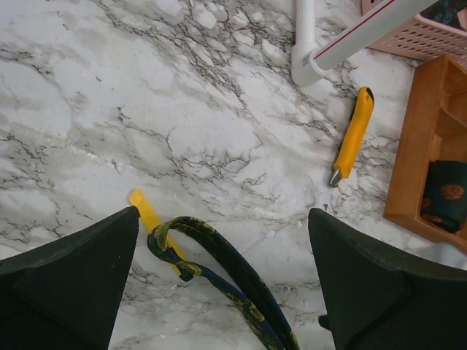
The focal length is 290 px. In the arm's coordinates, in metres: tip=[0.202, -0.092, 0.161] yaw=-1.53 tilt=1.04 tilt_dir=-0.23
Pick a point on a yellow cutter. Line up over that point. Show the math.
Yellow cutter: pixel (149, 219)
Where the gripper would land: (167, 213)
Offset right in the image ≈ -0.017 m
Offset up in the image ≈ -0.006 m
Image right, in the arm's axes = (cos(yaw), sin(yaw)) = (cos(-1.53), sin(-1.53)) = (0.041, -0.999)
Image up, in the arm's axes = (-sin(yaw), cos(yaw)) = (0.999, 0.041)
Move = offset right × image right + offset up × image up = -0.017 × (0.041, -0.999) + (-0.006) × (0.999, 0.041) = (-0.007, 0.017) m
New position = tip + move = (0.202, -0.092) + (-0.007, 0.017) = (0.195, -0.075) m
Distance to move = √((-0.007)² + 0.017²) = 0.018 m
Lined up already (within 0.02 m)? 0.018 < 0.02, so yes
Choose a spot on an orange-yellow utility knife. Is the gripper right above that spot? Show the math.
Orange-yellow utility knife: pixel (355, 131)
Where the gripper would land: (167, 213)
Offset right in the image ≈ 0.235 m
Offset up in the image ≈ 0.103 m
Image right, in the arm's axes = (cos(yaw), sin(yaw)) = (cos(-1.53), sin(-1.53)) = (0.041, -0.999)
Image up, in the arm's axes = (-sin(yaw), cos(yaw)) = (0.999, 0.041)
Move = offset right × image right + offset up × image up = 0.235 × (0.041, -0.999) + 0.103 × (0.999, 0.041) = (0.113, -0.231) m
New position = tip + move = (0.202, -0.092) + (0.113, -0.231) = (0.315, -0.323) m
Distance to move = √(0.113² + (-0.231)²) = 0.257 m
Lined up (within 0.02 m)? 0.257 ≥ 0.02, so no
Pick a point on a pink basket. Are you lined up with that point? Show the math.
Pink basket: pixel (424, 39)
Where the gripper would land: (167, 213)
Offset right in the image ≈ 0.338 m
Offset up in the image ≈ 0.237 m
Image right, in the arm's axes = (cos(yaw), sin(yaw)) = (cos(-1.53), sin(-1.53)) = (0.041, -0.999)
Image up, in the arm's axes = (-sin(yaw), cos(yaw)) = (0.999, 0.041)
Move = offset right × image right + offset up × image up = 0.338 × (0.041, -0.999) + 0.237 × (0.999, 0.041) = (0.251, -0.328) m
New position = tip + move = (0.202, -0.092) + (0.251, -0.328) = (0.453, -0.420) m
Distance to move = √(0.251² + (-0.328)²) = 0.413 m
Lined up (within 0.02 m)? 0.413 ≥ 0.02, so no
